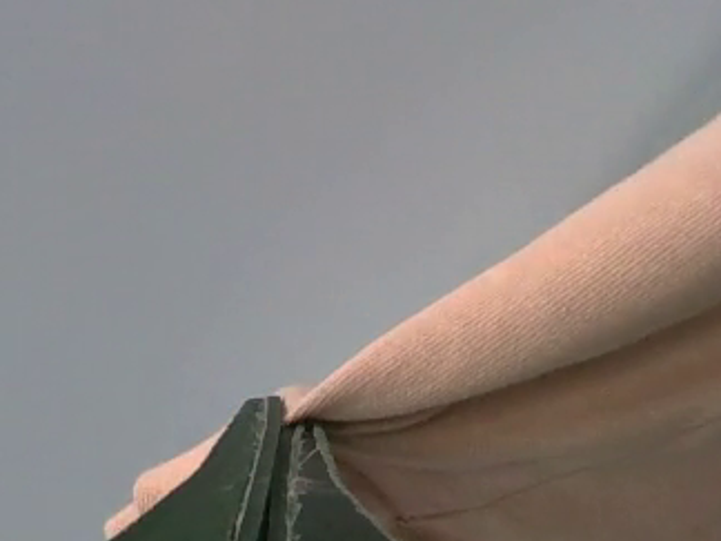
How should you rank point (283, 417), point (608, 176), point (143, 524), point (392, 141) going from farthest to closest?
point (608, 176) → point (392, 141) → point (283, 417) → point (143, 524)

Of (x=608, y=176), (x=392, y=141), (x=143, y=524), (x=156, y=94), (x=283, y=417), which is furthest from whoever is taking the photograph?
(x=608, y=176)

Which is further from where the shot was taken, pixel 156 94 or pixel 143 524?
pixel 156 94

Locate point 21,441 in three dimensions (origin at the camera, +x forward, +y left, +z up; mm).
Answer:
(681, 272, -137)

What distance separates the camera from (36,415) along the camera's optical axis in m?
0.676

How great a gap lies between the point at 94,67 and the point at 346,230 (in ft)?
0.804

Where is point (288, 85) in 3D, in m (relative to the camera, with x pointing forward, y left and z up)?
(0.649, 0.054, 0.134)

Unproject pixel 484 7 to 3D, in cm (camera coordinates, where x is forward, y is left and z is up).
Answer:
(69.8, -9.5, 20.2)

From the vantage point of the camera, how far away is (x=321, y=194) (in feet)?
2.318

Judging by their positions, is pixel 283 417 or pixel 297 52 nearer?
pixel 283 417

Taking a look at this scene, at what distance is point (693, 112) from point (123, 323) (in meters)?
0.565

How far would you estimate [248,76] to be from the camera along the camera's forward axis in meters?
0.631

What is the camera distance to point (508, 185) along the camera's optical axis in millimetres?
793

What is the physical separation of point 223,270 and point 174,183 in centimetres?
8.8

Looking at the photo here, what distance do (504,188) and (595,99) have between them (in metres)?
0.111

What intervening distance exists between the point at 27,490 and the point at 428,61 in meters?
0.476

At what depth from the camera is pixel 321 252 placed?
0.732 meters

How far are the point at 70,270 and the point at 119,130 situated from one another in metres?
0.111

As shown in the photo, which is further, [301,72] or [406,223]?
[406,223]

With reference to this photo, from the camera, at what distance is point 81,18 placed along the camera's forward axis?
1.853 ft

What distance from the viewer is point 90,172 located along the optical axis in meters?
0.610

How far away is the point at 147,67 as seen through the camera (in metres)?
0.597

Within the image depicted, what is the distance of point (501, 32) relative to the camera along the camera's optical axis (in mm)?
715
